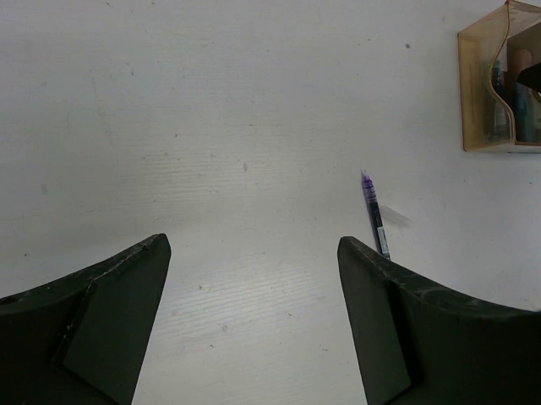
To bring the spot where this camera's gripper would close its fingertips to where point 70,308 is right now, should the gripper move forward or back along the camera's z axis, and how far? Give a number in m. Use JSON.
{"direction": "back", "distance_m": 0.074}

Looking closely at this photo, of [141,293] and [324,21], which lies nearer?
[141,293]

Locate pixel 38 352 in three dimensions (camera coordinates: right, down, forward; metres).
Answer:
(-0.045, 0.029, 0.065)

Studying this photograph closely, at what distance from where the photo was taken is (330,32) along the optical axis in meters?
0.353

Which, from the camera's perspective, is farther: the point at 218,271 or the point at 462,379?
the point at 218,271

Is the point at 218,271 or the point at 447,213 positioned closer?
the point at 218,271

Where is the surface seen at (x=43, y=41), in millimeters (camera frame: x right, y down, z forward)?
(-176, -131, 261)

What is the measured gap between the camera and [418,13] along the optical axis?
0.397 metres

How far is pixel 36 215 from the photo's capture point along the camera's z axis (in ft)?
0.841

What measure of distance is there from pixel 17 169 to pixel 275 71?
0.241 meters

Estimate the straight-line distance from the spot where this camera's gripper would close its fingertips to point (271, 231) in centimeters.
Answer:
17.5

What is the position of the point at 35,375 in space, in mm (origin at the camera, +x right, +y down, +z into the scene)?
(-46, 34, 66)

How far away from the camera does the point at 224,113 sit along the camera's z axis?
1.020 feet

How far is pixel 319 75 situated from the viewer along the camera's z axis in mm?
348

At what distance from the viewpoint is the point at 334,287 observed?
0.347m

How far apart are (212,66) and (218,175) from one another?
102 mm

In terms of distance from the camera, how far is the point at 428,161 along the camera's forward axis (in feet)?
1.301

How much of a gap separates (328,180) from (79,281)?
287 mm

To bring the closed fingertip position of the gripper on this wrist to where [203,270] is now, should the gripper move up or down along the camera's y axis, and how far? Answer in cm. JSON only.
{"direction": "down", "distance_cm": 4.2}

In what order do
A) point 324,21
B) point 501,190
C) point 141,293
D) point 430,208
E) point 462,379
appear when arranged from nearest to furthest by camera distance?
point 462,379 → point 141,293 → point 324,21 → point 430,208 → point 501,190

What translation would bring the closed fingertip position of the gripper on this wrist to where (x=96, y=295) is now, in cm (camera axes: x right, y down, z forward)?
(-3.9, 0.7, -6.2)

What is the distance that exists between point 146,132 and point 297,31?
0.187 meters

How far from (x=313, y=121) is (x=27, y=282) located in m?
0.290

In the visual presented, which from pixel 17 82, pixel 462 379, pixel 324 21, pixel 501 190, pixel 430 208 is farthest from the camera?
pixel 501 190

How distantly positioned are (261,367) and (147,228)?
171mm

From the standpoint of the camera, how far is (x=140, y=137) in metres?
0.285

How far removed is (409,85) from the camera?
389 millimetres
